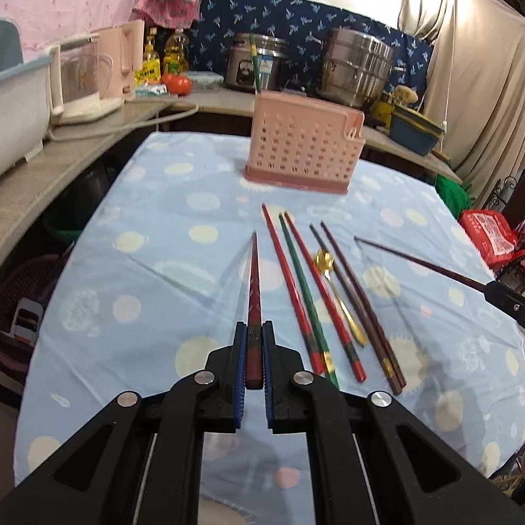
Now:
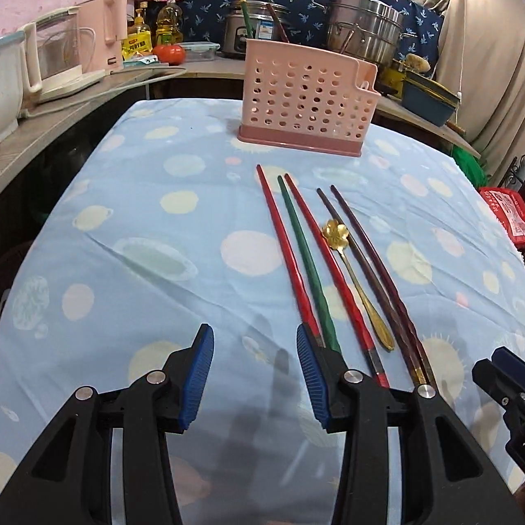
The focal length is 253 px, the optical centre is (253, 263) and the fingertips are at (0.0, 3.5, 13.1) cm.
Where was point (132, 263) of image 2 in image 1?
[171, 280]
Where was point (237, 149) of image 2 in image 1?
[244, 188]
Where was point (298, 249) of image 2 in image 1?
[295, 273]
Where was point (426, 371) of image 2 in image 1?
[393, 362]
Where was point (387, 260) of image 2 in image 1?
[363, 280]
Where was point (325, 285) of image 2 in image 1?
[315, 299]
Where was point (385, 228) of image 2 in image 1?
[363, 256]
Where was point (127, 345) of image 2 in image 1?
[173, 340]
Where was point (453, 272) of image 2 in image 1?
[420, 289]
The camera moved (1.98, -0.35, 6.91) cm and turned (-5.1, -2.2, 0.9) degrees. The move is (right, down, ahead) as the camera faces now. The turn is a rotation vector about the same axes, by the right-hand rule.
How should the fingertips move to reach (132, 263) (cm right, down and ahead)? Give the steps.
In image 1: (171, 280)
Lens distortion: too large to triangulate
Estimated depth ~ 17.8 cm
Right of the camera ~ -9.3 cm
Down from the camera ~ 0.0 cm
From the fingertips = (right, down, depth) - fingertips = (-9.3, 0.0, 17.8) - (0.0, 3.5, 13.1) = (-9.3, -3.5, 4.7) cm
Between the fingers? no
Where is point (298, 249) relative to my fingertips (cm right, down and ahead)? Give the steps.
In image 1: (295, 273)
Lens distortion: small
Without the rotation = (295, 273) rotated by (5.1, 2.2, -0.9) degrees = (305, 250)
Disparity in x = 305 - 298 = 7 px, too small to triangulate
Estimated depth ~ 20.5 cm
Right of the camera = (x - centre x) * depth / focal length = (298 - 253) * 20.5 / 253 = 3.6 cm
Down from the camera = (y - centre y) * depth / focal length = (249 - 263) * 20.5 / 253 = -1.1 cm
From the fingertips = (right, down, depth) - fingertips = (3.6, -1.1, 20.5) - (0.0, 3.5, 13.1) = (3.6, -4.6, 7.4) cm
Between the fingers? no
